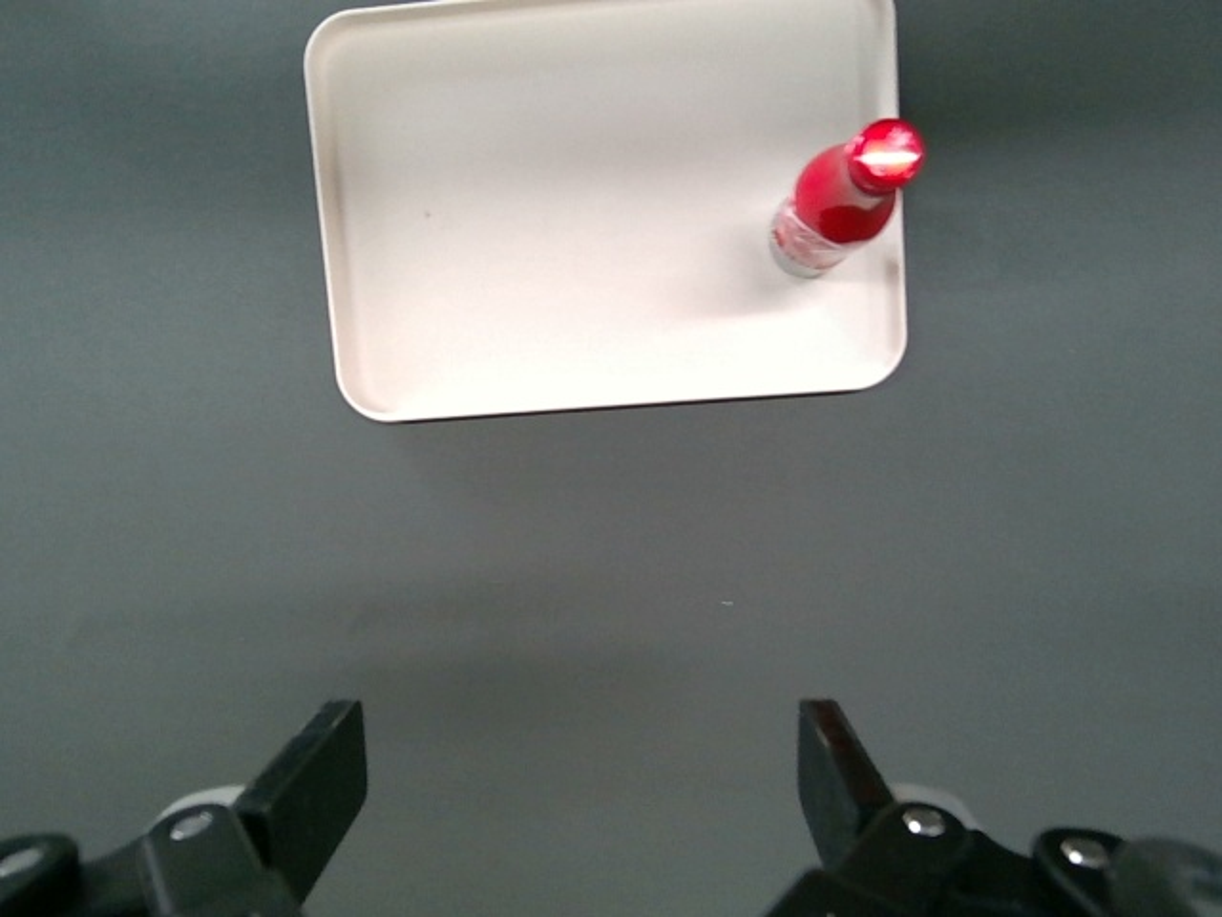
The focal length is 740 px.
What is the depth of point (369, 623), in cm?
52.7
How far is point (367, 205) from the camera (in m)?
0.492
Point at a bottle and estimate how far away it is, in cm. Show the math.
Pixel: (842, 201)
Endpoints: (811, 161), (880, 230)
Size in pixels = √((880 − 811)² + (230 − 161)²) = 98 px
Real size ≈ 4.8 cm
Depth = focal length × real size / size in pixels = 740 × 4.8 / 98 = 36.2 cm
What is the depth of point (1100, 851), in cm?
8.7
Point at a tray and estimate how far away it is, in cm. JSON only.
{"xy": [554, 176], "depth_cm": 48.5}
